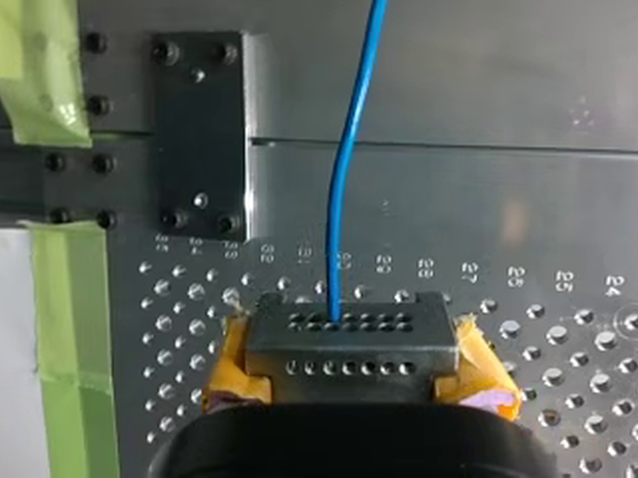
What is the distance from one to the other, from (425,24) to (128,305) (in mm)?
212

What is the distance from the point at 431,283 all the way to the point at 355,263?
1.47 inches

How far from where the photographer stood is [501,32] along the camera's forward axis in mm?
249

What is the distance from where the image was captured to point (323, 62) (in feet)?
0.902

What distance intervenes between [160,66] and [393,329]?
22.5cm

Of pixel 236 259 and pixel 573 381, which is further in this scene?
pixel 236 259

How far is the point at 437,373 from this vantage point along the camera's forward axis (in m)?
0.113

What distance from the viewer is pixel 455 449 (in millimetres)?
80

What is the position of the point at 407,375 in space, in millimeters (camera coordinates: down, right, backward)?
(26, 17, -114)

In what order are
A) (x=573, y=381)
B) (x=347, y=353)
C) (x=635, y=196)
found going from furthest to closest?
1. (x=573, y=381)
2. (x=635, y=196)
3. (x=347, y=353)

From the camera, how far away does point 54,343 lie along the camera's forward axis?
355 millimetres

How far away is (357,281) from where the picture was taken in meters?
0.289

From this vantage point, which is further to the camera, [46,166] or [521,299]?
[46,166]

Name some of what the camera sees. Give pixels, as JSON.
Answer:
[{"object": "blue cable", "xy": [347, 150]}]

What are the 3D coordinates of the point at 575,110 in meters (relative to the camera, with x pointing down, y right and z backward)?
(-0.053, 0.105, -0.245)

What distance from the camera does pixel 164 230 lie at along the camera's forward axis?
1.019 ft

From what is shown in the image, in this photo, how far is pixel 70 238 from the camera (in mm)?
337

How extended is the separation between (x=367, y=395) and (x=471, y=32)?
18.8 centimetres
